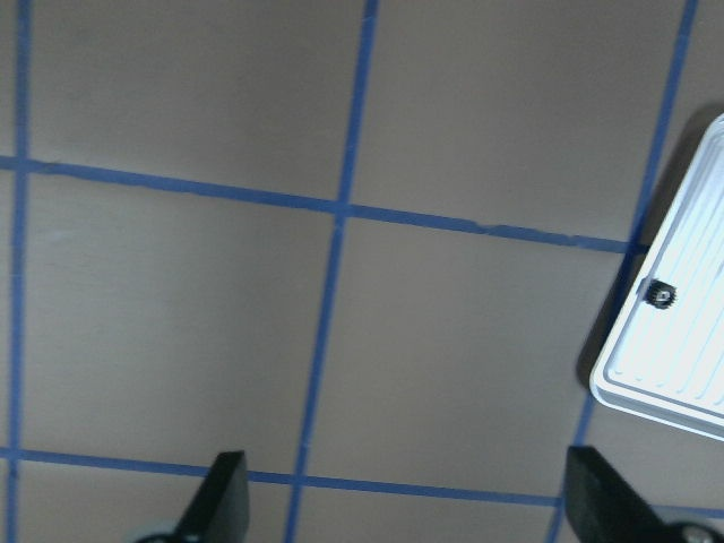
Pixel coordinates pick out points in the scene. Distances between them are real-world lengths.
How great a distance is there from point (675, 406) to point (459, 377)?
0.20m

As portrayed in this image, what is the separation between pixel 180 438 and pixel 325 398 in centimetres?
12.8

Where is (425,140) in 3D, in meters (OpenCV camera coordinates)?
(0.047, -0.100, 0.401)

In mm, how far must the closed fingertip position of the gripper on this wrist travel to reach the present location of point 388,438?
312

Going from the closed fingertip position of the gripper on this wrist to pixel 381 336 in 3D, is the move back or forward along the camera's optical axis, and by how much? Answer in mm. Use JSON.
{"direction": "forward", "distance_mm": 276}

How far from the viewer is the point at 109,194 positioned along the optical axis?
396mm

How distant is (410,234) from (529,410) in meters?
0.19

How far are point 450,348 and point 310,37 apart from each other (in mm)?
267

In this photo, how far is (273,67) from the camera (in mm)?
382

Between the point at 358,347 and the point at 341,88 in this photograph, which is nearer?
the point at 341,88

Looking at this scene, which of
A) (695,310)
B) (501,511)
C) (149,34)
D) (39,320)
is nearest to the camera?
(149,34)

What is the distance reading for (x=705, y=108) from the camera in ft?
1.34

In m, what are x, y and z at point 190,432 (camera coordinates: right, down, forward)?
(-0.147, 0.137, 0.446)

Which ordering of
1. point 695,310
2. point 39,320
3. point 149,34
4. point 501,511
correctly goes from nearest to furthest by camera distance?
point 149,34 → point 39,320 → point 695,310 → point 501,511

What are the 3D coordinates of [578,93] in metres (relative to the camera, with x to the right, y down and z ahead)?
(0.163, -0.136, 0.399)

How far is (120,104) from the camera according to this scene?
381 millimetres

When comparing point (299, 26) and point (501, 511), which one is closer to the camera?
point (299, 26)

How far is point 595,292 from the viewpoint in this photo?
17.29 inches

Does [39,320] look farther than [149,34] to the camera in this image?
Yes

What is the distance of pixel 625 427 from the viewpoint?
18.55 inches

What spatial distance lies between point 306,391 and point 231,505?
0.32 metres

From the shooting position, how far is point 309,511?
0.47 m

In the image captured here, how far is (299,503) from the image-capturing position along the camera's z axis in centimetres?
47.0

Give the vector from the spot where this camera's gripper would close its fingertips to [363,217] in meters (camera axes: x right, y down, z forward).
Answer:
(-0.012, -0.100, 0.252)

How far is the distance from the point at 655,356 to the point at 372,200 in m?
0.28

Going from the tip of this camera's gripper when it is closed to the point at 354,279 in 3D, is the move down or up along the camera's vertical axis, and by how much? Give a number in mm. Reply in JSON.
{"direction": "up", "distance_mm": 51}

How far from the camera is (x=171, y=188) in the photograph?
39.8cm
